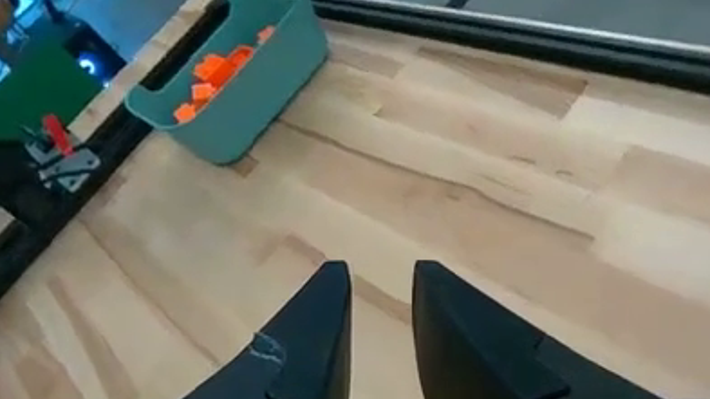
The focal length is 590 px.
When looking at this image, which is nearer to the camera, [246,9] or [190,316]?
[190,316]

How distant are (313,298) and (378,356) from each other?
12.82 inches

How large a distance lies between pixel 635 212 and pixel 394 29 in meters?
0.315

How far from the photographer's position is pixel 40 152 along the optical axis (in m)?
0.744

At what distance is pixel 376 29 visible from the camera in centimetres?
60.9

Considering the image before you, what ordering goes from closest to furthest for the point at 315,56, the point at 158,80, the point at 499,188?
the point at 499,188 < the point at 315,56 < the point at 158,80

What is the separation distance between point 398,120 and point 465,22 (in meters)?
0.112

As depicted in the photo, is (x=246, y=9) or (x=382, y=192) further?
(x=246, y=9)

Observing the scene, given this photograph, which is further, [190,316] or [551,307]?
[190,316]

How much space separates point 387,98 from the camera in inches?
21.39

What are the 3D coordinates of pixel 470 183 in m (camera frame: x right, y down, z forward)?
(0.087, -0.012, 0.446)

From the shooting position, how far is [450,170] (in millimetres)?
462

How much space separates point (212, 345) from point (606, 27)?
4.934ft

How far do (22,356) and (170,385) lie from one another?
0.698 ft

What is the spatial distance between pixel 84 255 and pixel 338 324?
0.619m

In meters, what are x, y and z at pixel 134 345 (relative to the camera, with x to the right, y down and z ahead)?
(-0.194, 0.128, 0.510)

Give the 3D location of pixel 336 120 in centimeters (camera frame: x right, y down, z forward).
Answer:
(-1.7, -7.6, 55.7)

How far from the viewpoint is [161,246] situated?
1.876 feet

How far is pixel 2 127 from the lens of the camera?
4.927 feet

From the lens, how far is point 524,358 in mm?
70

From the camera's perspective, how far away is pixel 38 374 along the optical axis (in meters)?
0.548

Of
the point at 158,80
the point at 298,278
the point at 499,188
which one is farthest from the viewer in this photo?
the point at 158,80

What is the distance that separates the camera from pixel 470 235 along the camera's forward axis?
42.0 centimetres
